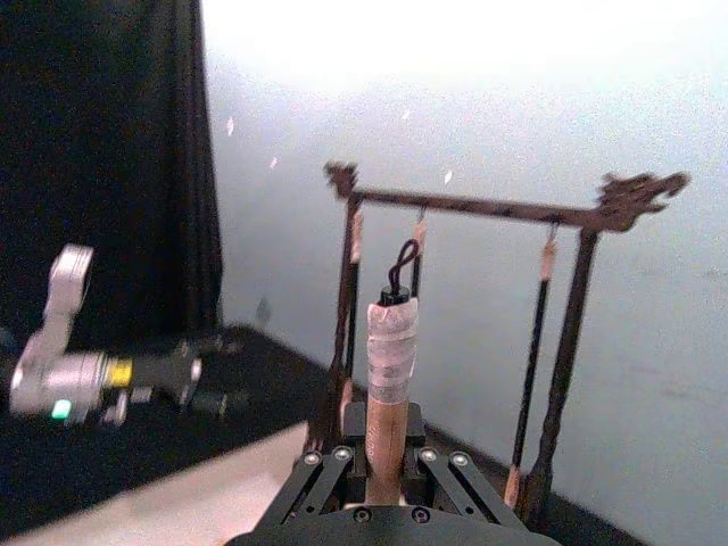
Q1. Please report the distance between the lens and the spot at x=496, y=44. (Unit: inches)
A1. 20.8

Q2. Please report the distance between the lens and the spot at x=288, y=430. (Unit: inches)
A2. 25.2

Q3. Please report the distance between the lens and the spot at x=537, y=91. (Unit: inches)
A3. 19.6

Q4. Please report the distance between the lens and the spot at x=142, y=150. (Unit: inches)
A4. 40.1

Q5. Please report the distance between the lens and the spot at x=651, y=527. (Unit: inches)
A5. 18.3

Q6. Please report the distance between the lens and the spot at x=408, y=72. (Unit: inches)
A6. 24.7

